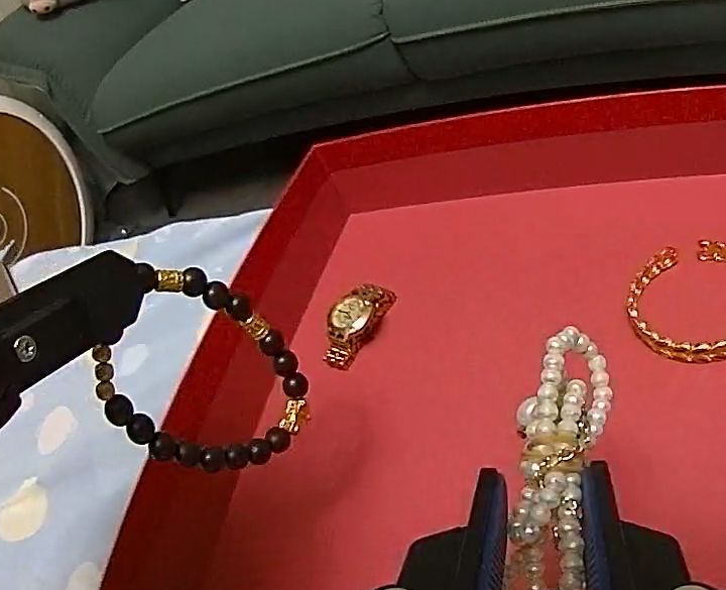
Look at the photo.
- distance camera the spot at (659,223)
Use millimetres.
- 249 millimetres
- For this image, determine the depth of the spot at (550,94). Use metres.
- 0.928 metres
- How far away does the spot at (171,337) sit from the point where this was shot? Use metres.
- 0.358 metres
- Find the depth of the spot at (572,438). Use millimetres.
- 124 millimetres
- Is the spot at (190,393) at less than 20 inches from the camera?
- Yes
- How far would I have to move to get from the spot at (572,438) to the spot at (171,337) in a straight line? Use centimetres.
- 28.3 centimetres
